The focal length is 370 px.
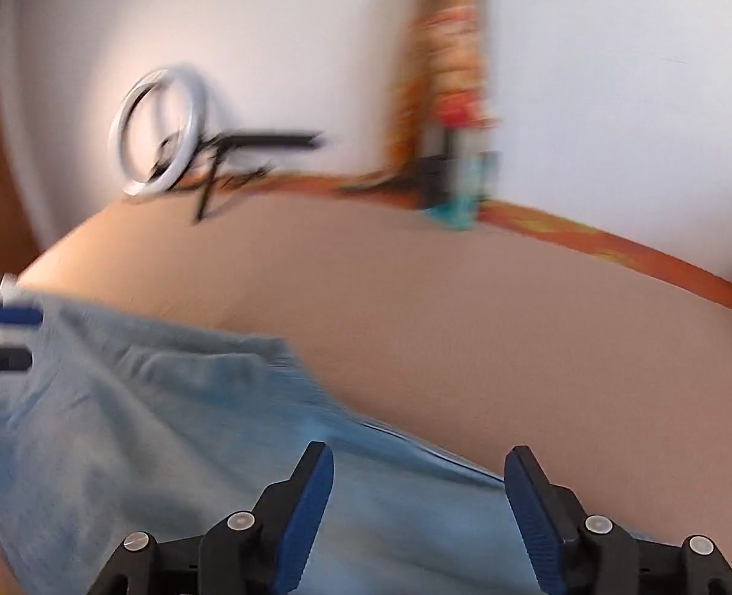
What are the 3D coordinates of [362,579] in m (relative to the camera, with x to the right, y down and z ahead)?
(-0.005, 0.123, 0.132)

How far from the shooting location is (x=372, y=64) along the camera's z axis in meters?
0.409

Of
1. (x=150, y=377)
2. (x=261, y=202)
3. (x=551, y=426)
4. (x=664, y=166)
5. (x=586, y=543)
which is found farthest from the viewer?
(x=261, y=202)

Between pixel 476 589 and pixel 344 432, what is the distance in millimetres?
105

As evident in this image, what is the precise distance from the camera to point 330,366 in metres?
0.240

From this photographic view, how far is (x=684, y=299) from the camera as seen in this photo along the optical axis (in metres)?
0.267

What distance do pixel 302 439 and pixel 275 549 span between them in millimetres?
132

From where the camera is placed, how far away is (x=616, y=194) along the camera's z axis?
352 millimetres

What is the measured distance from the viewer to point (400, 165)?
44.1cm

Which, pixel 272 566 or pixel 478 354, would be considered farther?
pixel 478 354

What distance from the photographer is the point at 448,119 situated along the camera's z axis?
0.319m

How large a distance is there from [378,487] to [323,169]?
0.463 meters

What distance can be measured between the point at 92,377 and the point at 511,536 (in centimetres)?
31.1

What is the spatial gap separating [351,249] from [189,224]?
25.2 cm

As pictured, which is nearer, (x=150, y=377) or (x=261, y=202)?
(x=150, y=377)

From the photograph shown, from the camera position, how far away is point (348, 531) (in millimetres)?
152

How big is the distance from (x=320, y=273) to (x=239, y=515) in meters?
0.261

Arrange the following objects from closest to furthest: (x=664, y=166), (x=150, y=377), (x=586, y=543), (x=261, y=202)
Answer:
(x=586, y=543), (x=150, y=377), (x=664, y=166), (x=261, y=202)

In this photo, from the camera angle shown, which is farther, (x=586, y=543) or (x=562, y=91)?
(x=562, y=91)

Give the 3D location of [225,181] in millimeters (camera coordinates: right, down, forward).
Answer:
(-225, -189, 551)

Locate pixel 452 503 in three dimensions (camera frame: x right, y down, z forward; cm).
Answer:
(3.9, 9.7, 15.5)

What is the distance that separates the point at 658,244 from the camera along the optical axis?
34.5 centimetres

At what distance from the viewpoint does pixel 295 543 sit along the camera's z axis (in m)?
0.071
